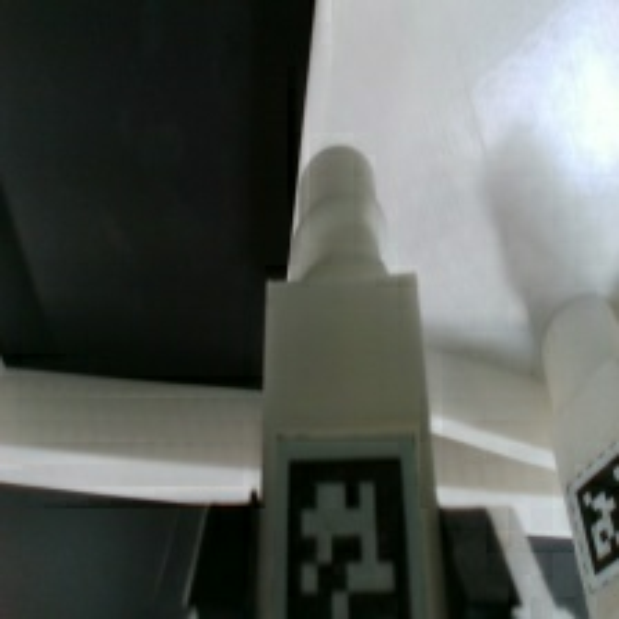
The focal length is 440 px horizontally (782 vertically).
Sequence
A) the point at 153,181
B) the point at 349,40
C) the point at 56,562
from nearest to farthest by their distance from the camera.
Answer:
1. the point at 349,40
2. the point at 153,181
3. the point at 56,562

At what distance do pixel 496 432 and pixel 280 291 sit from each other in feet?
0.51

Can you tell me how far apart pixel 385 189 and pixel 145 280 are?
12.0 centimetres

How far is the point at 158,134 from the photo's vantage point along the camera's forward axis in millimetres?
184

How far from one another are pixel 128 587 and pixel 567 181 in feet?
1.09

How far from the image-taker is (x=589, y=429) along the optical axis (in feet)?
0.57

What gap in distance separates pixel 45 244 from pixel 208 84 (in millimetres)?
102

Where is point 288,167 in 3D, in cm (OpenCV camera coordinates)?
(-1.1, -3.3, 18.5)

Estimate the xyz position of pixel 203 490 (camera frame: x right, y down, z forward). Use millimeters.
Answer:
(-59, 55, 232)

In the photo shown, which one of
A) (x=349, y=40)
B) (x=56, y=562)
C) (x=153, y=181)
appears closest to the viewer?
(x=349, y=40)

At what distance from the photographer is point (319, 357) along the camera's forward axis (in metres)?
0.08

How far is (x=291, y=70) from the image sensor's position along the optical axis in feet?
0.55

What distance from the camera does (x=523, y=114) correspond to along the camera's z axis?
16.7 centimetres

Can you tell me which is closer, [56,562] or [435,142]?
[435,142]

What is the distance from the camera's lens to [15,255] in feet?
0.71

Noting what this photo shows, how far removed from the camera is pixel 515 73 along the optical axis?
0.16 meters

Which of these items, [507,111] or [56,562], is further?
[56,562]

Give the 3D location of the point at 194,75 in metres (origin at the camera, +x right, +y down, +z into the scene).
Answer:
(-0.047, -0.050, 0.172)

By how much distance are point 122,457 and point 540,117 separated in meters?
0.21

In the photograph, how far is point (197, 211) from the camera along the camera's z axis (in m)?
0.20

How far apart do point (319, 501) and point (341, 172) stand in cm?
4.3

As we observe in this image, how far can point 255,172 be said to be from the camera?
0.19m

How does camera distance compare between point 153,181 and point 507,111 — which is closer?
point 507,111
